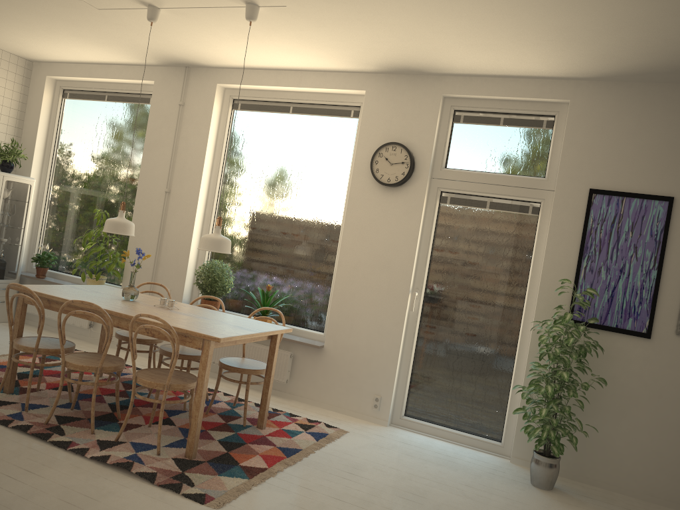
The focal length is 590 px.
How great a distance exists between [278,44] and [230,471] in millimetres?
3182

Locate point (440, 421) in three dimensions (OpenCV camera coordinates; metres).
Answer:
(0.81, 1.38, 4.76)

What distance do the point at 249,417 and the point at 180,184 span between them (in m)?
2.48

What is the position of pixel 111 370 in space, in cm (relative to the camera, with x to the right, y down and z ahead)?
(-143, 75, 369)

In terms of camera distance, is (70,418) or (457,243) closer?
(70,418)

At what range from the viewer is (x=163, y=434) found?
378 centimetres

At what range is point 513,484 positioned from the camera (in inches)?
156

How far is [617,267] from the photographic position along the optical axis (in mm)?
4192

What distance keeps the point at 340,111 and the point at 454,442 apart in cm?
300

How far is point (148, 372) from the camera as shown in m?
3.69

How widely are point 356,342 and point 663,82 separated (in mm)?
3013

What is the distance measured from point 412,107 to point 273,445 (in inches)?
112

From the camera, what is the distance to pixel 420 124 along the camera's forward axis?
485cm

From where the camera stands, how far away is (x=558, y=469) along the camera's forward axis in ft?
13.0

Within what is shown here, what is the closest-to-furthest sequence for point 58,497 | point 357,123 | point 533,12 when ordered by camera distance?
point 58,497
point 533,12
point 357,123

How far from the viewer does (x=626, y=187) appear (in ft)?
13.8

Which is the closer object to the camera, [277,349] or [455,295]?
[277,349]

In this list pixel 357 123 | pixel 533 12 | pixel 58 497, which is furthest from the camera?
pixel 357 123

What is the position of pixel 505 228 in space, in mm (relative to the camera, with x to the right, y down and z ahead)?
(1302, -173, 4646)

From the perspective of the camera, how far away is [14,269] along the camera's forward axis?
636 centimetres

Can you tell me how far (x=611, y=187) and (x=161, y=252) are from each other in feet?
13.4

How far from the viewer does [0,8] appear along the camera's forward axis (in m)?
4.93

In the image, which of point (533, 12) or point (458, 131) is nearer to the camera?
point (533, 12)
